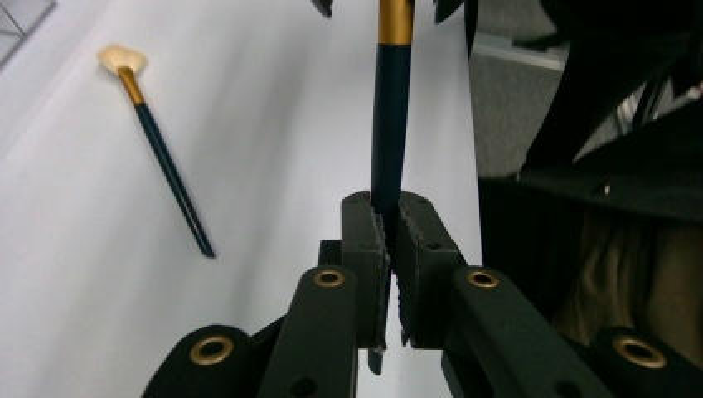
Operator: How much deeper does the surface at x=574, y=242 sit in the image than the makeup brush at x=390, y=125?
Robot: by 23 cm
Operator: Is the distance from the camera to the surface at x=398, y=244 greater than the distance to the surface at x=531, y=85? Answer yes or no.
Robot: No
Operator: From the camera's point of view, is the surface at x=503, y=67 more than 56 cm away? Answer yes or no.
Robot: Yes
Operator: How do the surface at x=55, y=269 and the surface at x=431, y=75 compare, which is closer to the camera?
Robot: Closer: the surface at x=55, y=269
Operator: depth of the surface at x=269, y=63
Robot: Close to 25 cm.
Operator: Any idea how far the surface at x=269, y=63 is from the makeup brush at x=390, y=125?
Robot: They're about 19 cm apart.
